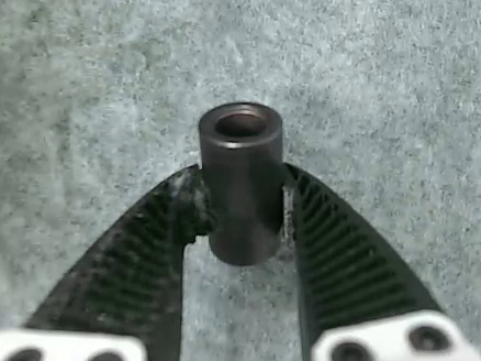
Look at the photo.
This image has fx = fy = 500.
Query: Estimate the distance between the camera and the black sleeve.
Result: ~11.4 cm.
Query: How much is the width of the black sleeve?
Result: ~1.9 cm.
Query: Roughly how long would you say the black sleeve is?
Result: ~4.2 cm.
